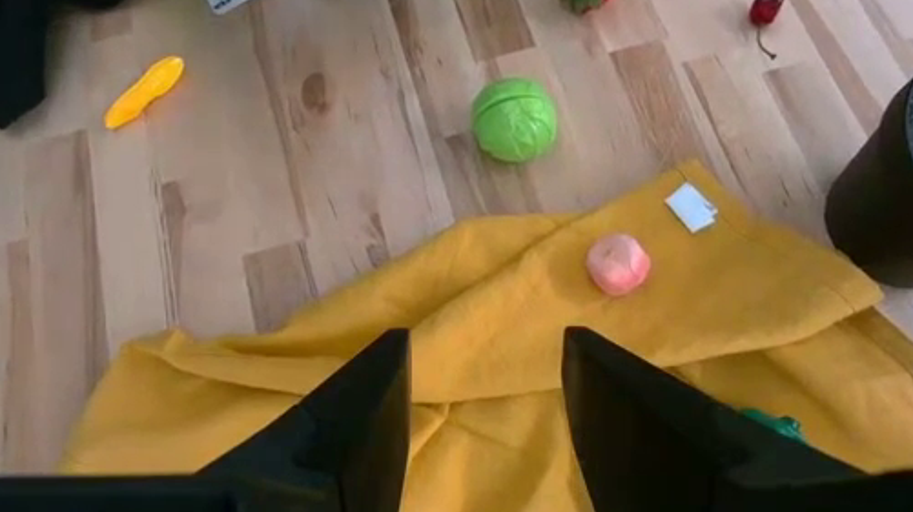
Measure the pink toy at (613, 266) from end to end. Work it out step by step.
Real size ≈ 3.2 cm
Endpoints: (594, 282), (641, 245)
Apparent size = √((641 − 594)² + (282 − 245)²) = 60 px
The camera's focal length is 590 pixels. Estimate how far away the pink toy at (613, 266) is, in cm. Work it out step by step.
Depth = focal length × real size ÷ apparent size = 590 × 3.2 ÷ 60 = 31.5 cm
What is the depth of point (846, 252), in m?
0.343
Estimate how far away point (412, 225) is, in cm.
36.6
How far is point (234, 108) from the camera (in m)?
0.395
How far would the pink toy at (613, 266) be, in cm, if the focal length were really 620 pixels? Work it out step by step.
Depth = focal length × real size ÷ apparent size = 620 × 3.2 ÷ 60 = 33.1 cm
